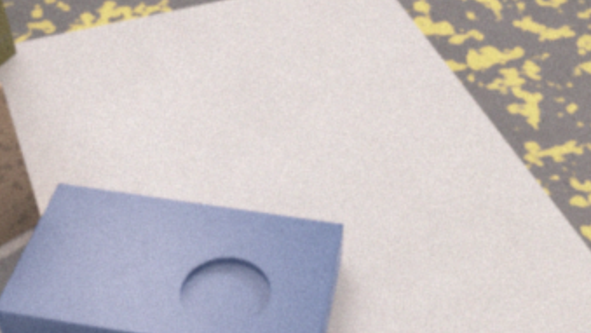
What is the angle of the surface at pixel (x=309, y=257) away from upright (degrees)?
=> 90
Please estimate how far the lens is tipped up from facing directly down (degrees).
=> 46
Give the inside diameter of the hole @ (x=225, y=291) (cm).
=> 3
